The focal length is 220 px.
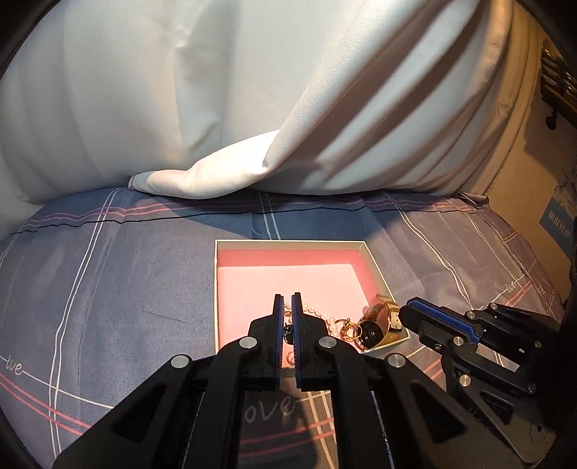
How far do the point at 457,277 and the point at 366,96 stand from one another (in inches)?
13.41

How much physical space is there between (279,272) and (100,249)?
281 millimetres

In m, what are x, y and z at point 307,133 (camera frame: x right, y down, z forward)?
(0.019, -0.108, 0.199)

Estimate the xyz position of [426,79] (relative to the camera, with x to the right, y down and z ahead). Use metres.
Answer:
(0.206, -0.244, 0.214)

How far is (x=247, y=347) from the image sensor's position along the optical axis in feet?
0.246

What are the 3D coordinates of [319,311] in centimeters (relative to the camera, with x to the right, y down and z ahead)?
(3.7, 8.3, 25.9)

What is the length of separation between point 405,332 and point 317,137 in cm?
24.8

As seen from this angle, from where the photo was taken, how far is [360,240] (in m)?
0.365

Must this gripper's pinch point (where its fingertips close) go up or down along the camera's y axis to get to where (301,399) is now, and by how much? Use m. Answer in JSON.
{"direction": "down", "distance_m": 0.120}

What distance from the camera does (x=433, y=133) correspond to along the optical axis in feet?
0.936

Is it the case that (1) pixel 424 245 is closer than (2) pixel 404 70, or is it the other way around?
(2) pixel 404 70

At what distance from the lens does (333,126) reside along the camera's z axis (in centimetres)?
23.7

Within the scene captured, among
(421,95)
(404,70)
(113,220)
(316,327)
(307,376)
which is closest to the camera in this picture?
(307,376)

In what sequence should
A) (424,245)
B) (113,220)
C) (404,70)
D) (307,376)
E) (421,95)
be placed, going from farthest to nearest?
(424,245) > (113,220) > (421,95) > (404,70) > (307,376)

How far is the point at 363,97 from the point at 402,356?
255 millimetres

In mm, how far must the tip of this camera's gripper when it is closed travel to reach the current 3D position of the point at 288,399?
127

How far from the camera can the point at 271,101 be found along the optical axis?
0.243 m

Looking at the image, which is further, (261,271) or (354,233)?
(354,233)

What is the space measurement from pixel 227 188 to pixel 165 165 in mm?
177

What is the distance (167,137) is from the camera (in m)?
0.292

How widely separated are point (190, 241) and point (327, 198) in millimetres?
266

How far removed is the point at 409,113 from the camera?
267mm

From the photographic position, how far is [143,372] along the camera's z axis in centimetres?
15.7

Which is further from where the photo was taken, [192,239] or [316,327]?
[192,239]

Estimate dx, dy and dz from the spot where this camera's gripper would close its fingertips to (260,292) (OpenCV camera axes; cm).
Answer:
(-3.4, 2.5, 13.2)

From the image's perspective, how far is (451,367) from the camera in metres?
0.074

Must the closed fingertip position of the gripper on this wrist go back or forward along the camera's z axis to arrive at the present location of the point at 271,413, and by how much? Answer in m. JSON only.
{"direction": "forward", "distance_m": 0.032}
